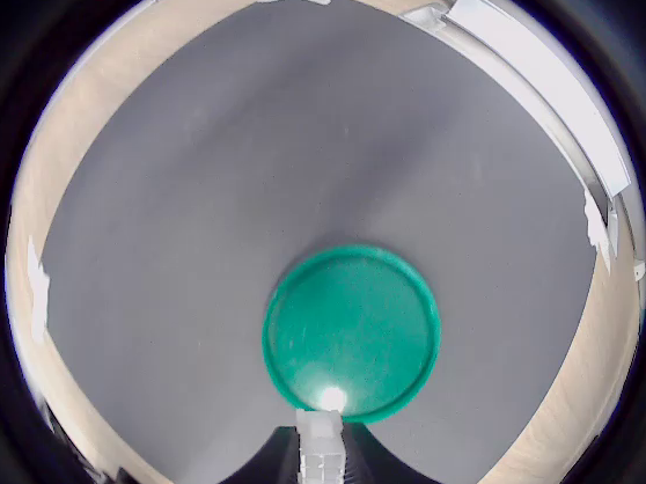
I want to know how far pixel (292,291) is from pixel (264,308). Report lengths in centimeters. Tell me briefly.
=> Pixel (264,308) lies at a distance from pixel (292,291) of about 1.6 cm.
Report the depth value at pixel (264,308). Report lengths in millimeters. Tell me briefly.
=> The distance between the lens and pixel (264,308) is 152 mm.
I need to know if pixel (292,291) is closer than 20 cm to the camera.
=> yes
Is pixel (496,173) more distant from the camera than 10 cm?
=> yes
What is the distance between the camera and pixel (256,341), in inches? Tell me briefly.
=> The estimated depth of pixel (256,341) from the camera is 5.9 in.
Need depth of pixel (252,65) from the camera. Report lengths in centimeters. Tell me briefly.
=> In this image, the depth of pixel (252,65) is roughly 17.4 cm.
